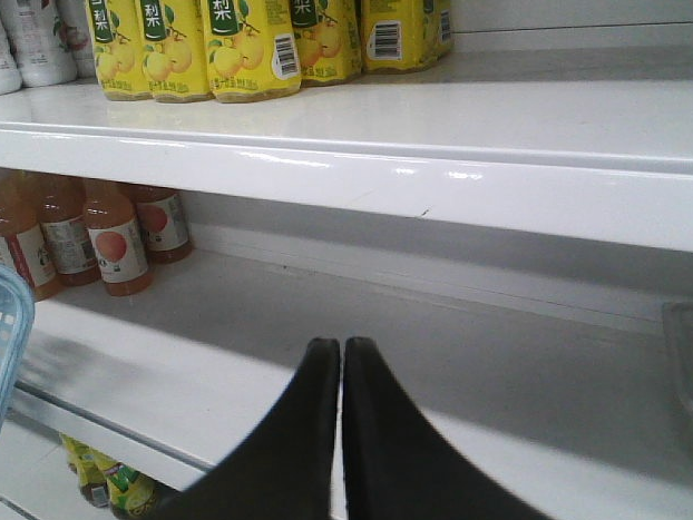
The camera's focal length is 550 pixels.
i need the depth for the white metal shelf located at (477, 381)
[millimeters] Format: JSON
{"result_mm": 553}
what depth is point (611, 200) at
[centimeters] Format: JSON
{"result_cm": 23.1}
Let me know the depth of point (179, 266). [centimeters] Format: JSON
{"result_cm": 85.2}
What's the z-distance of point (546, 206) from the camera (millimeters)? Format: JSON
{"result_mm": 243}
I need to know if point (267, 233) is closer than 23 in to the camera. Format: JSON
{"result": false}
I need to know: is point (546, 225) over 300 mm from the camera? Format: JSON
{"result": false}
